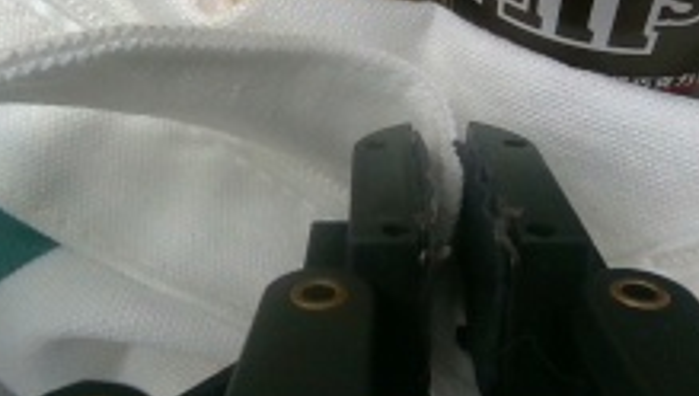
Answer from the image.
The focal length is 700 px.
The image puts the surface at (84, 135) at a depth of 0.09 m.
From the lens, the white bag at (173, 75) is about 0.08 m away.
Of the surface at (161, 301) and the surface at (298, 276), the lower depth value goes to the surface at (298, 276).
